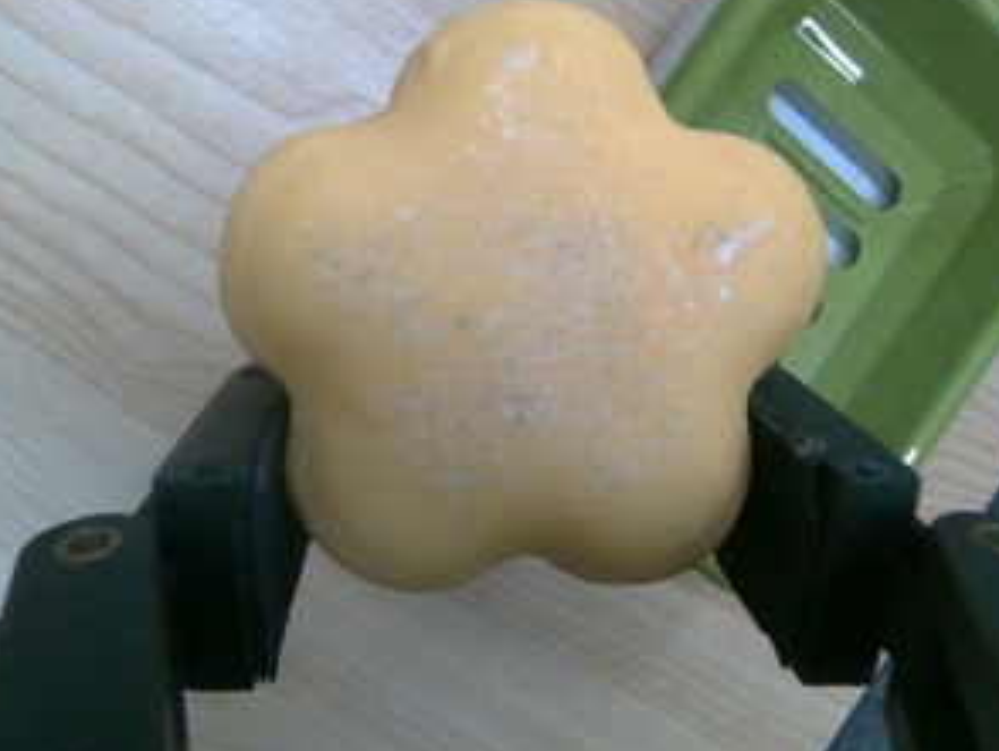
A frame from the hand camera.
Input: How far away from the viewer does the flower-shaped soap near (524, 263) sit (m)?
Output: 0.069
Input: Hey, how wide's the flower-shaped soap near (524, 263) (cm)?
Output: 5.8
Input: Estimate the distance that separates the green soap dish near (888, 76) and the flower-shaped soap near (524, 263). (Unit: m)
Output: 0.153
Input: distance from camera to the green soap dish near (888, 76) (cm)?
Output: 17.2
